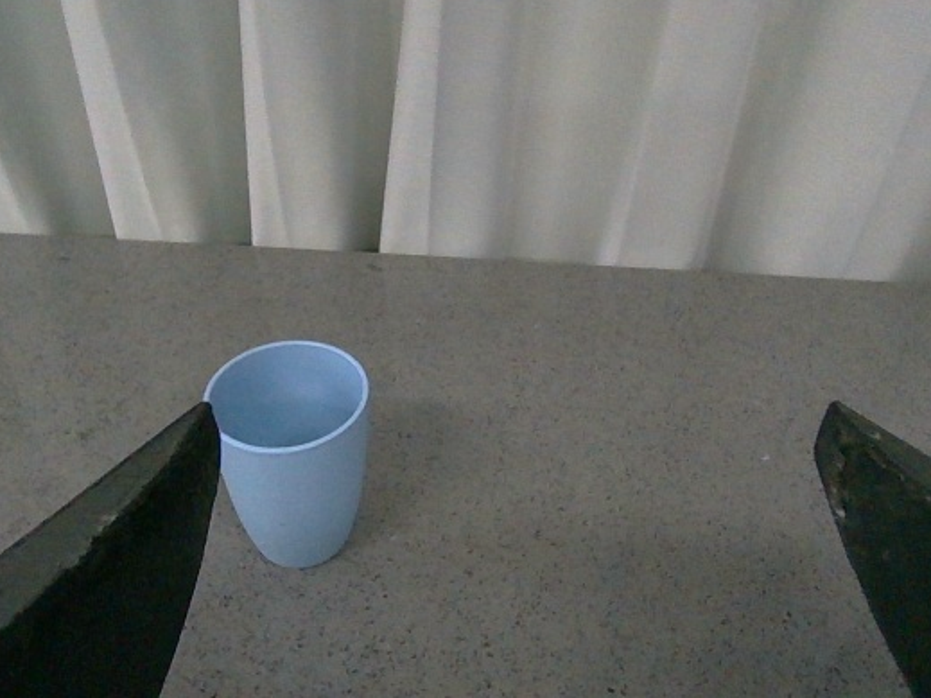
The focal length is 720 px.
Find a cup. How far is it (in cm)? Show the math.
Position in the image: (291, 401)
Endpoints: (276, 342), (323, 560)
Apparent span = sqrt((323 - 276)^2 + (560 - 342)^2) = 223 px
Real span ≈ 11.7 cm
Distance from the camera = focal length * real span / apparent span = 720 * 11.7 / 223 = 37.8 cm
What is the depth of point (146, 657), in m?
0.081
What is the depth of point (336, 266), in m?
0.649
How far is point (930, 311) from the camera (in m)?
0.606
